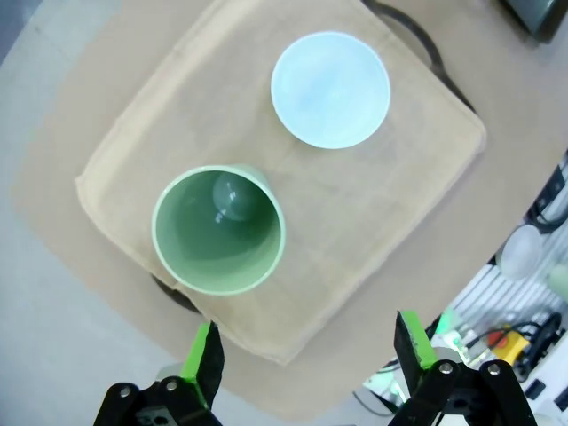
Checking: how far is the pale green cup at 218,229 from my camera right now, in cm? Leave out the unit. 32.3
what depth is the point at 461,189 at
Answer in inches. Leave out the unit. 14.8
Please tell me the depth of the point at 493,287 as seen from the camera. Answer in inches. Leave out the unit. 23.5
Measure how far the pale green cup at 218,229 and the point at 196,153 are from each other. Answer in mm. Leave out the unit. 88
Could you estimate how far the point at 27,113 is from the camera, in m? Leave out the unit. 0.294
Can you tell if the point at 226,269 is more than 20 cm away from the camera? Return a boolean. true
